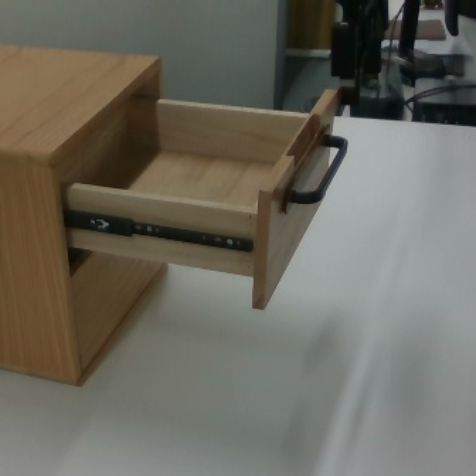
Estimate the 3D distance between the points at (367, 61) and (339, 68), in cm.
12.0
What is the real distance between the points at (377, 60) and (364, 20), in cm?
9.9
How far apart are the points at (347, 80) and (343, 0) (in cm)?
8.8
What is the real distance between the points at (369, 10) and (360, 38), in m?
0.04
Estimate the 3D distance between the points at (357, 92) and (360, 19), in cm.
8.4
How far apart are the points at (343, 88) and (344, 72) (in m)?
0.03
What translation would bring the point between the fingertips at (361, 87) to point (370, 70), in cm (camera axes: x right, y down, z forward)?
1.8, -2.9, 2.6
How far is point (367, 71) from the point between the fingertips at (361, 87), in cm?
4.3
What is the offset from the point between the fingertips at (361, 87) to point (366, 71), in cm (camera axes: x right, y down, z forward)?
1.4, -2.9, 3.0
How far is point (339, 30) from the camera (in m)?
0.97
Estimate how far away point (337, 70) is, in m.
1.00
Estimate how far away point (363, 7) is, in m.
0.98
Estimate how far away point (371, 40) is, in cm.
107.4
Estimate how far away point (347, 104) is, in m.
1.04
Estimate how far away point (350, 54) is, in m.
0.98
